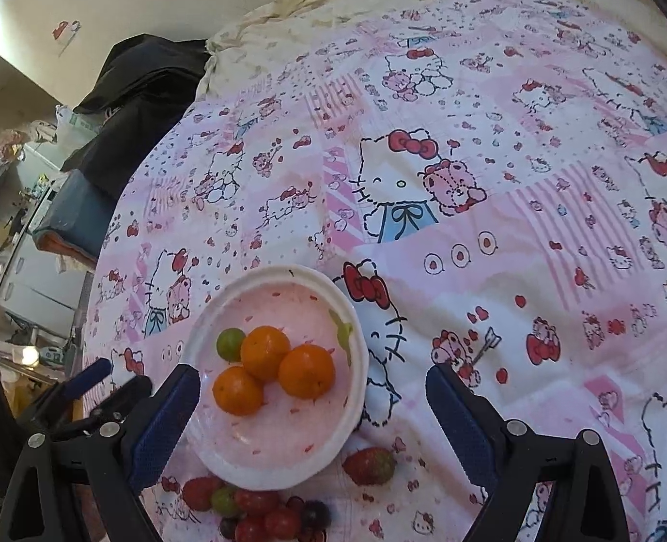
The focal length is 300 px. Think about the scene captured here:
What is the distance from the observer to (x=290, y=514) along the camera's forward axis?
0.545 ft

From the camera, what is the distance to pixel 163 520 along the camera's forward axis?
0.20 metres

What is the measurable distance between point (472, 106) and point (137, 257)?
19.82 inches

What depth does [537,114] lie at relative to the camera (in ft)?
0.71

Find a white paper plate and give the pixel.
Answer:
[348,407]

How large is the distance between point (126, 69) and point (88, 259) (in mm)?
852

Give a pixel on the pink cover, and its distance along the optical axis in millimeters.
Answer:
(519, 253), 180 millimeters

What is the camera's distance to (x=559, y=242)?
6.48 inches

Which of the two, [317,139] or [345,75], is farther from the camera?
[345,75]

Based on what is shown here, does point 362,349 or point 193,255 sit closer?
point 362,349

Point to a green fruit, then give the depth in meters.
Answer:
(229, 345), 0.257 meters

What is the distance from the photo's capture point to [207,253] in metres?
0.35

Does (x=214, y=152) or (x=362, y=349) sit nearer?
(x=362, y=349)

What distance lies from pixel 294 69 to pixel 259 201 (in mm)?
397

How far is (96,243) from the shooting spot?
18.12 inches

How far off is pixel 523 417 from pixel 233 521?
0.796 feet

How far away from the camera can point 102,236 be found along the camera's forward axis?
0.48 meters

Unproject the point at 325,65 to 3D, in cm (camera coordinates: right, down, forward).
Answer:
(-0.7, -37.6, 45.2)

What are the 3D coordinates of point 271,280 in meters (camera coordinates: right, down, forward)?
(-0.059, 0.009, 0.277)

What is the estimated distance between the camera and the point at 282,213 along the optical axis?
32.3 cm
